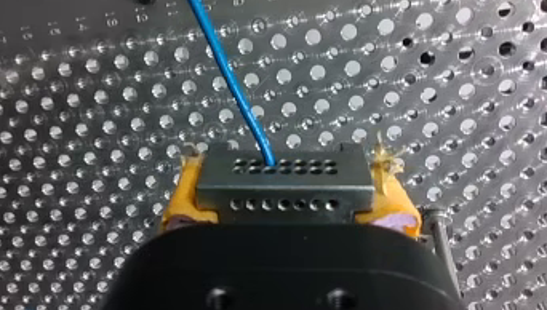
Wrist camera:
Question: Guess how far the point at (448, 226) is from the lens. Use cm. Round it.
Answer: Around 31 centimeters.

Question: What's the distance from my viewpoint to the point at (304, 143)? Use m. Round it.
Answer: Depth: 0.30 meters.

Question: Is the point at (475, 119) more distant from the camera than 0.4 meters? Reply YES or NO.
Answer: NO

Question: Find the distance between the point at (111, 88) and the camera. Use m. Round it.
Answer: It's about 0.31 meters away.

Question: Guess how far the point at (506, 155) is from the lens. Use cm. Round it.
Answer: The depth is 29 centimeters.

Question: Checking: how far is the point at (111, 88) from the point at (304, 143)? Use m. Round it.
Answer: ~0.13 meters

